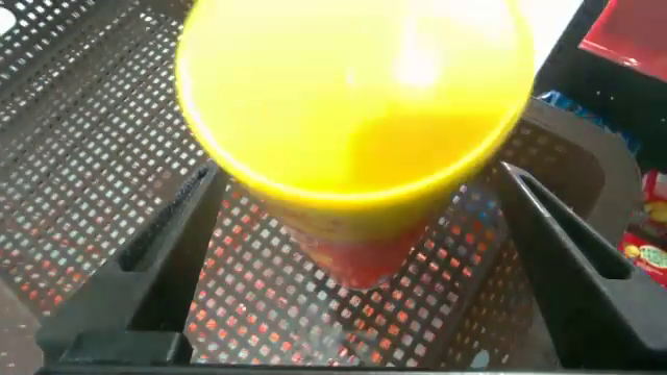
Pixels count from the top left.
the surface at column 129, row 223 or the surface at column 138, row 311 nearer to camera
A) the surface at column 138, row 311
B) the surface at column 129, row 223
A) the surface at column 138, row 311
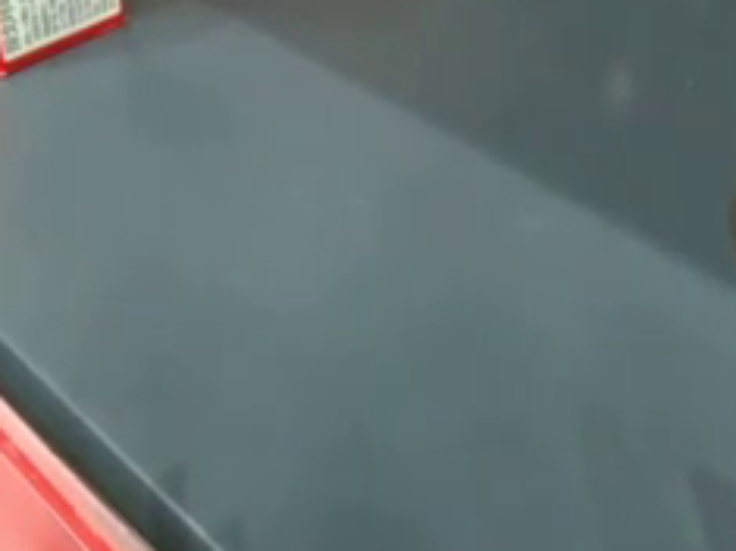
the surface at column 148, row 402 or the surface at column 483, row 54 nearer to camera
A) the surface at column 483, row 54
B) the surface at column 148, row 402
B) the surface at column 148, row 402
